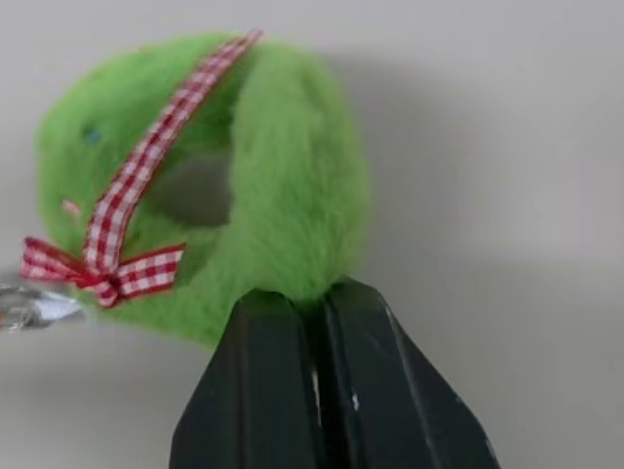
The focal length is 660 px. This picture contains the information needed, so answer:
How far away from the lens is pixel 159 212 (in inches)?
4.66

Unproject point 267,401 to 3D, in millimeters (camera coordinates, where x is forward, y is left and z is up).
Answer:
(67, 5, -17)

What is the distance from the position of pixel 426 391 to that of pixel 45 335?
9.8cm

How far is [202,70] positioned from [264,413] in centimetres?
6.6

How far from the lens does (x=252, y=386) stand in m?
0.068

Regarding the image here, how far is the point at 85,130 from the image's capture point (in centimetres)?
11.3

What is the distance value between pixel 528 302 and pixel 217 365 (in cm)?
6.4

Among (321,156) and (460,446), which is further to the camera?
(321,156)

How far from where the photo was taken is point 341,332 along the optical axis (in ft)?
0.252

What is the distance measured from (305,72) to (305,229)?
1.22 inches

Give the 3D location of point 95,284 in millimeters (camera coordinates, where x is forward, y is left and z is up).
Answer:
(110, 38, -9)

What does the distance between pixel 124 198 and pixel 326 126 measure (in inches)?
1.44

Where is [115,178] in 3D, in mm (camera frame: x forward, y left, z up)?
(111, 34, 10)

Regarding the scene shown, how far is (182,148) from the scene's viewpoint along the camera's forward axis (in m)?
0.116

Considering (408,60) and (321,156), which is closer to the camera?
(321,156)

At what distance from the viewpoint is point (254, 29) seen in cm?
14.6

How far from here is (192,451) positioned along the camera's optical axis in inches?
2.53

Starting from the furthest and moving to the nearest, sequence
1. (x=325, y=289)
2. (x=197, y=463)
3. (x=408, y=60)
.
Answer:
1. (x=408, y=60)
2. (x=325, y=289)
3. (x=197, y=463)

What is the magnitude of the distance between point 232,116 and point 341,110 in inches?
0.77

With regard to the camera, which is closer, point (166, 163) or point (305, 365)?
point (305, 365)

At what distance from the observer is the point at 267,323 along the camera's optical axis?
0.252ft

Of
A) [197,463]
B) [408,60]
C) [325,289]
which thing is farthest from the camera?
[408,60]

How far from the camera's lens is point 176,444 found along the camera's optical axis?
0.066 meters
